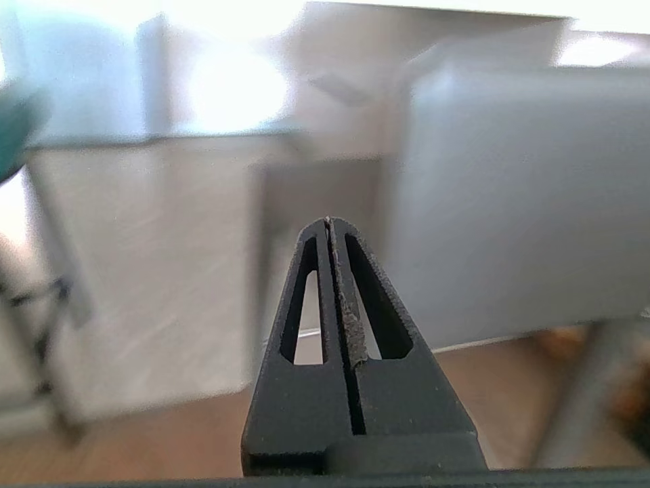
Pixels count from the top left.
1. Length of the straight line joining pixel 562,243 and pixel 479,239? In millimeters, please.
94 mm
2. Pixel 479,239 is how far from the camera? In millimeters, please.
362 mm
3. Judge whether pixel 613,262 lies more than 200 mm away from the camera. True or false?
true
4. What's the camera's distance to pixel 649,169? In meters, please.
0.388 m
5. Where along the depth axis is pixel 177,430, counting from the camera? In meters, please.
0.877 m
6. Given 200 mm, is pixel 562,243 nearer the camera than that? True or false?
false
